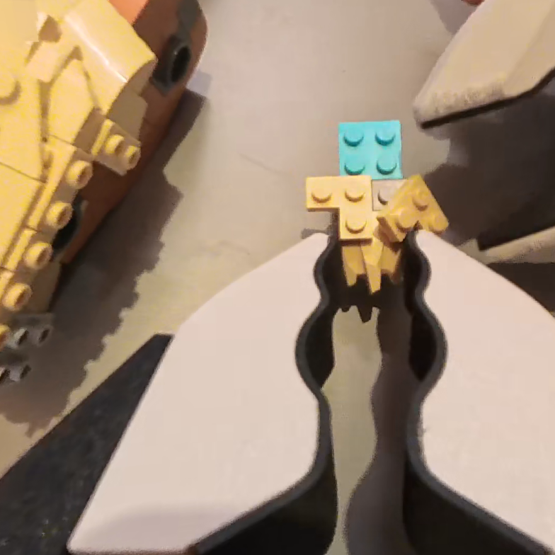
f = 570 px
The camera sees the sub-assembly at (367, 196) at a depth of 13.7 cm.
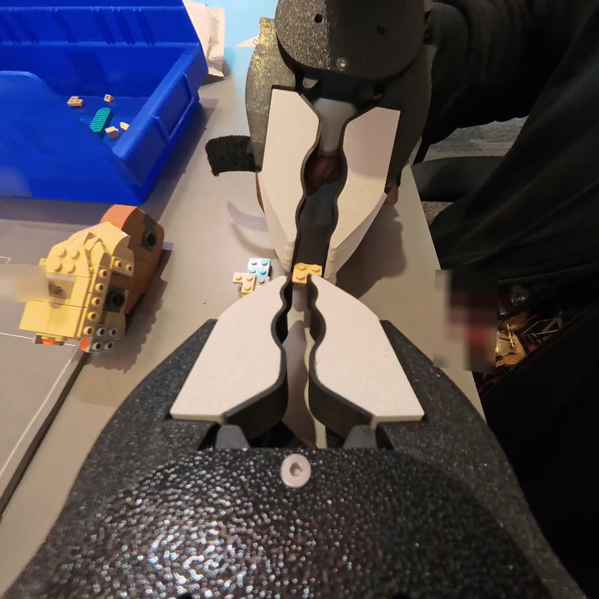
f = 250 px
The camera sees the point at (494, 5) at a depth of 22.4 cm.
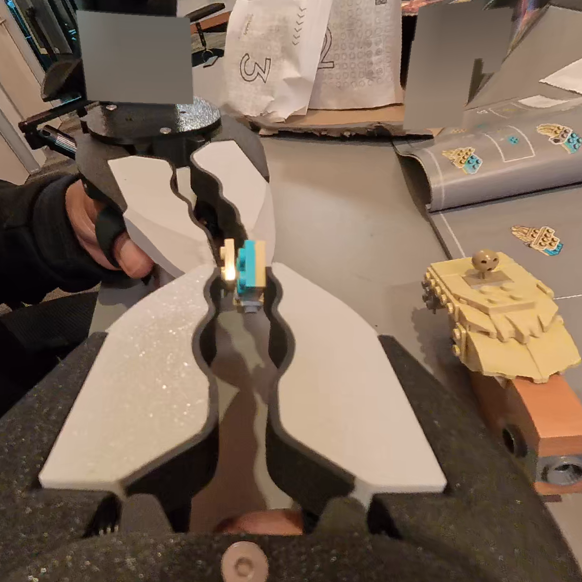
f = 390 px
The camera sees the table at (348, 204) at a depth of 33.3 cm.
